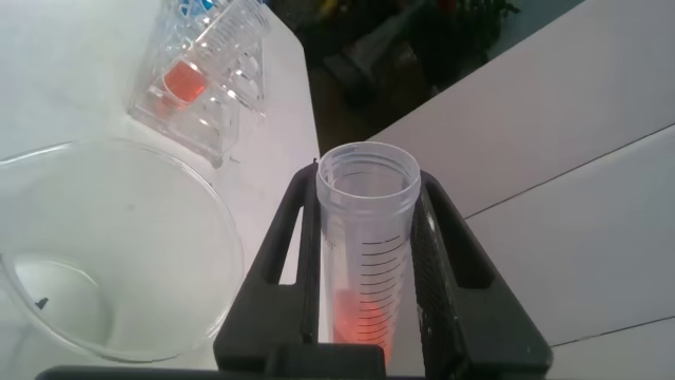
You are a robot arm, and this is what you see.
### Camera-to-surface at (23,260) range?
Roughly 0.165 m

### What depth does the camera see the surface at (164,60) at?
Roughly 0.318 m

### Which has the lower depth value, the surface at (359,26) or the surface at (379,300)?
The surface at (379,300)

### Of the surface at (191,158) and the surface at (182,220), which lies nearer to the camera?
The surface at (182,220)

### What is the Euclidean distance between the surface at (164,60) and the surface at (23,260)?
Roughly 0.219 m

